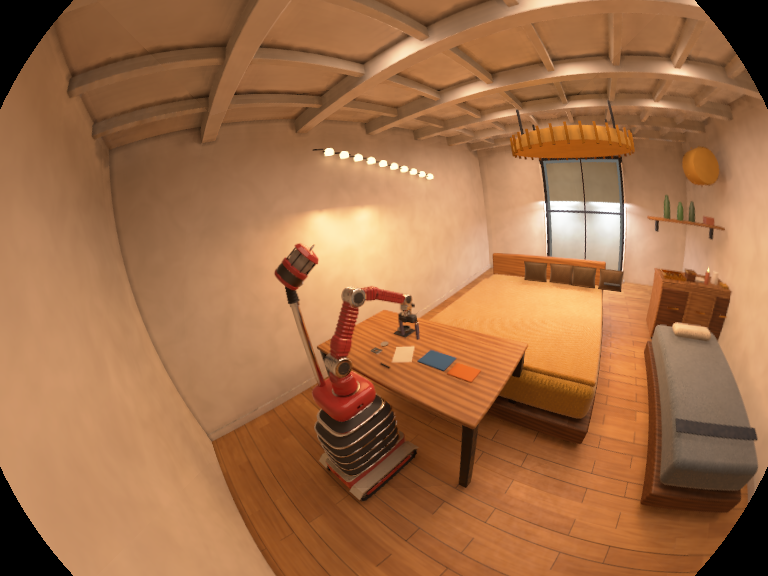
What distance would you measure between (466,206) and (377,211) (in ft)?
8.122

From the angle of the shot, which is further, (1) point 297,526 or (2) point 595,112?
(2) point 595,112

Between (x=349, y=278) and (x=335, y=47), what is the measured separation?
242.3 cm

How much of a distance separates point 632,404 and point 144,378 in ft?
12.780

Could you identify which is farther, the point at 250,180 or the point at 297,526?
the point at 250,180

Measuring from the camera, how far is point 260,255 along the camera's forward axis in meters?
2.263

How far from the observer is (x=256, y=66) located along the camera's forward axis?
1.090m

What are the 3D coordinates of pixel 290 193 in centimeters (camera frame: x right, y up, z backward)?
(-96.2, 97.2, -238.4)

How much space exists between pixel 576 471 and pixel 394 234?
3.384m

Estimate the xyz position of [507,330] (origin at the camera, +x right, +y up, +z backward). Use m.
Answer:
(1.150, -0.396, -2.167)

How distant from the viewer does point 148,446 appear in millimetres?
670

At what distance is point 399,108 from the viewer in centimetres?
243.4

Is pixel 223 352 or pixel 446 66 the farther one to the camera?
pixel 223 352

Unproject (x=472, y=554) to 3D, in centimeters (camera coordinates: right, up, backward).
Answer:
(52.2, -157.2, -84.3)

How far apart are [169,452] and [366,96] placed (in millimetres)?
3256

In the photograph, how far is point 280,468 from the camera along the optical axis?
5.505 ft

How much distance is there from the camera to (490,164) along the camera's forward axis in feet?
16.237

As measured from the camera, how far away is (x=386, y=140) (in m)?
3.174

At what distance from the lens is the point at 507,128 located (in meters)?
3.299

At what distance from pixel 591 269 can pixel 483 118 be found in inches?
93.85

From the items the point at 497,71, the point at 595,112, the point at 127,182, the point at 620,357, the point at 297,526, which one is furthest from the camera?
the point at 595,112

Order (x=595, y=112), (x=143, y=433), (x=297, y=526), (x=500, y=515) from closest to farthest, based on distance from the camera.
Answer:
(x=143, y=433) → (x=500, y=515) → (x=297, y=526) → (x=595, y=112)

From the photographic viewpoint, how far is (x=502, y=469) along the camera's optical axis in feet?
4.574
